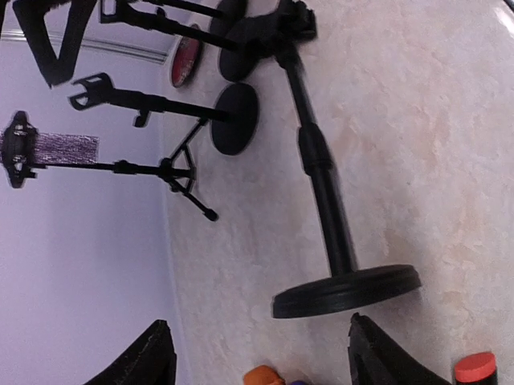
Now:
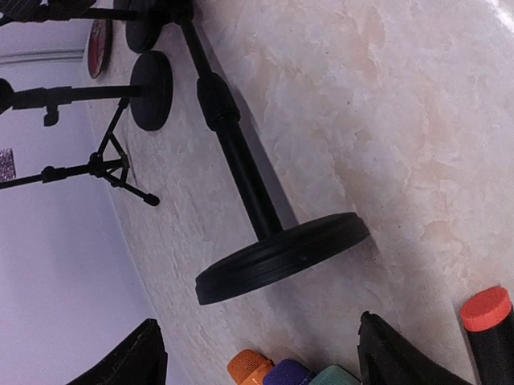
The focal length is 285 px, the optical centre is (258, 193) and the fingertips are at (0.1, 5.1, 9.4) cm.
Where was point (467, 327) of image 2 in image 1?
[457, 378]
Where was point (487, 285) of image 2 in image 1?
[481, 349]
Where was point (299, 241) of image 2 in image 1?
[364, 283]
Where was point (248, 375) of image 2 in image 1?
out of view
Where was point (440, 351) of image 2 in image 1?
out of view
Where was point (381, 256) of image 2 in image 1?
[404, 309]
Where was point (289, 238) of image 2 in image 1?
[358, 279]
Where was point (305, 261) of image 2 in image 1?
[362, 301]
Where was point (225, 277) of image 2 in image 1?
[304, 300]
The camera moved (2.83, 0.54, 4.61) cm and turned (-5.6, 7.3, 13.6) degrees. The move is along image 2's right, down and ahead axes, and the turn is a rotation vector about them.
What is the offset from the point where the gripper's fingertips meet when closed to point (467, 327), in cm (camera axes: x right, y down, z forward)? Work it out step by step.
Match in image 1: (457, 378)
Lens distortion: too large to triangulate
Depth ≈ 11.8 cm
Right of the camera ≈ 11.9 cm
Down from the camera ≈ 7.7 cm
From the fingertips = (right, down, depth) − fingertips = (11.9, 7.7, 11.8) − (0.1, 5.1, 9.4) = (11.8, 2.6, 2.4) cm
Between the fingers? no
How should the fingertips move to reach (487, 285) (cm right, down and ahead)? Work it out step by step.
Match in image 1: (481, 349)
Lens distortion: too large to triangulate
Depth ≈ 12.8 cm
Right of the camera ≈ 14.1 cm
Down from the camera ≈ 5.7 cm
From the fingertips = (right, down, depth) − fingertips = (14.1, 5.7, 12.8) − (0.1, 5.1, 9.4) = (14.0, 0.6, 3.4) cm
Between the fingers? no
